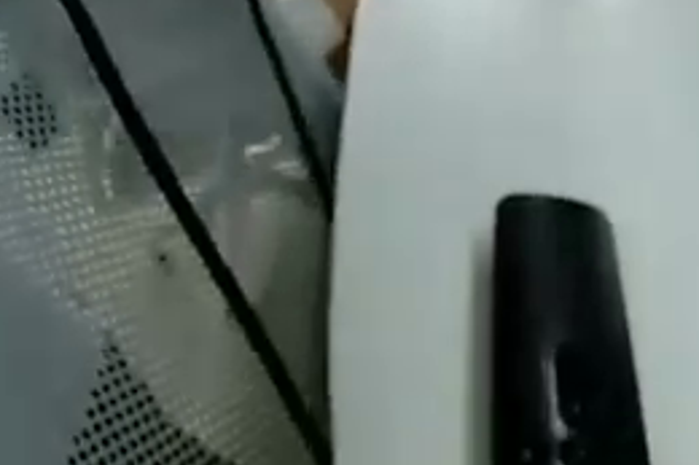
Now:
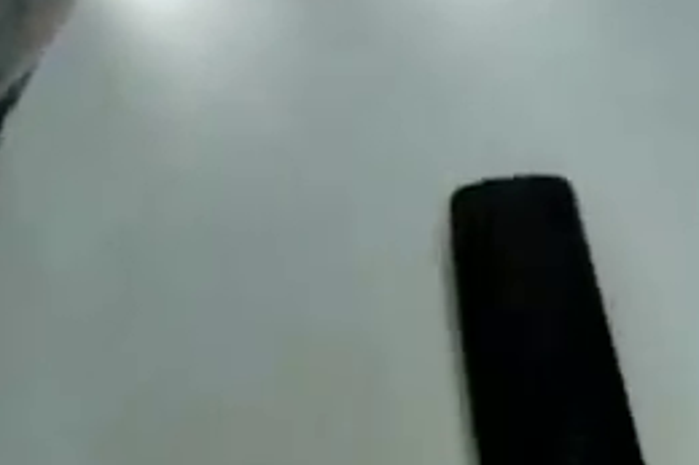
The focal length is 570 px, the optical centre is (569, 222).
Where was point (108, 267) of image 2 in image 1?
out of view
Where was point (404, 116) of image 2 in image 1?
out of view
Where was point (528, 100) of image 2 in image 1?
out of view
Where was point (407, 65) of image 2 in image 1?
out of view
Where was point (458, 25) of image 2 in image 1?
out of view
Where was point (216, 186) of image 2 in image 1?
out of view
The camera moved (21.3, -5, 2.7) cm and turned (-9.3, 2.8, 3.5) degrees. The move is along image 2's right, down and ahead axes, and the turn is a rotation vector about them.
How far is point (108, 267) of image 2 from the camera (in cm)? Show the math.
In image 1: out of view, so can't triangulate
Estimated depth ≈ 16.2 cm
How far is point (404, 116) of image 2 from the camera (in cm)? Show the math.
In image 1: out of view, so can't triangulate
Estimated depth ≈ 20.0 cm
